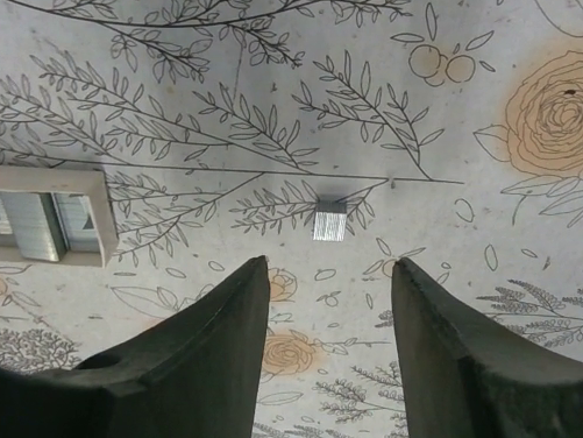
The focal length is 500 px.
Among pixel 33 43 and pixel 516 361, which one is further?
pixel 33 43

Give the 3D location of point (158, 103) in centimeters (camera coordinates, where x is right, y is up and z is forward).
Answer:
(-3.8, 3.4, 14.9)

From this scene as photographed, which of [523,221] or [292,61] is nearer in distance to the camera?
[292,61]

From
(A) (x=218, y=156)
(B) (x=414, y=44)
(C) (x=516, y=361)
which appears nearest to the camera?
(C) (x=516, y=361)

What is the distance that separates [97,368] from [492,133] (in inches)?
4.95

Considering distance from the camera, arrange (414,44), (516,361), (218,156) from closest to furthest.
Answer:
1. (516,361)
2. (414,44)
3. (218,156)

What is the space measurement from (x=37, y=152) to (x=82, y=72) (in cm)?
3.3

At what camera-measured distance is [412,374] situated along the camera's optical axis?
109 mm

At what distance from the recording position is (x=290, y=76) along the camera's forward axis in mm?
142

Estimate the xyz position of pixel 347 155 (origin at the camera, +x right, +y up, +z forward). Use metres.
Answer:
(0.018, 0.020, 0.156)

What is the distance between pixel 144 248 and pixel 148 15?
0.082 metres

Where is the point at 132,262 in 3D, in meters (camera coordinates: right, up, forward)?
(-0.057, -0.016, 0.187)

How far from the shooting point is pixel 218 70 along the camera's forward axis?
0.142 metres

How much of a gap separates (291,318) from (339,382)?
4.6 centimetres

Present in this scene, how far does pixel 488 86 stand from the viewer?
140mm

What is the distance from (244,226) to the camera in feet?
0.574

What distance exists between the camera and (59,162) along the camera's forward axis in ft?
0.536

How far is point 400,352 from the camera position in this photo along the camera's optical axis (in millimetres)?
127

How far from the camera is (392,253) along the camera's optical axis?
179mm

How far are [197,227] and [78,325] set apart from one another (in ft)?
0.242

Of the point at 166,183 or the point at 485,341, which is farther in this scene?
the point at 166,183

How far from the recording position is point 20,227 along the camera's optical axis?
0.164 meters

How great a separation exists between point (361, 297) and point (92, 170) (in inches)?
4.12
